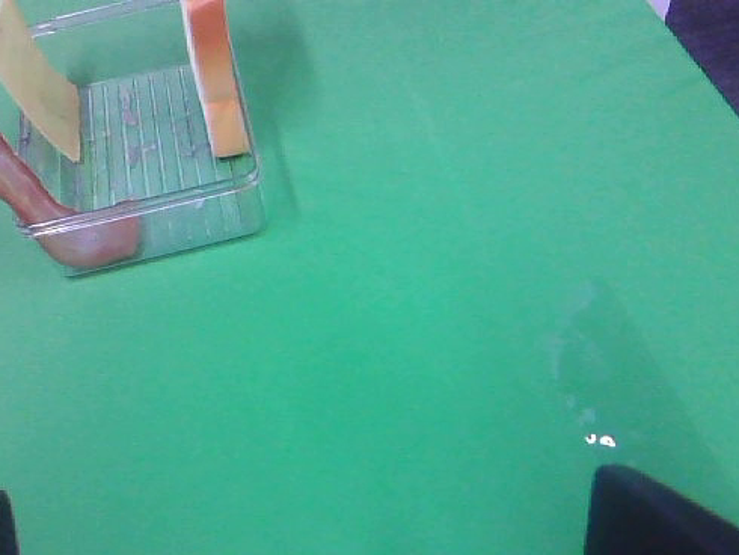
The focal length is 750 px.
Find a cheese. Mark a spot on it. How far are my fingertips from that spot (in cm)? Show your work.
Where the fingertips would meet: at (291, 531), depth ≈ 12.0 cm
Cheese: at (223, 127), depth ≈ 44.1 cm
Forward = object depth - fingertip depth = 44.1 - 12.0 = 32.1 cm
Right of the fingertips ≈ -3.9 cm
Down from the fingertips ≈ -15.3 cm
Distance = √(forward² + right² + down²) = √(32.1² + (-3.9)² + (-15.3)²) = 35.8 cm
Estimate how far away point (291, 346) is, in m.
0.39
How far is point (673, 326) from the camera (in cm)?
36.4
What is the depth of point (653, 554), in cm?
10.1
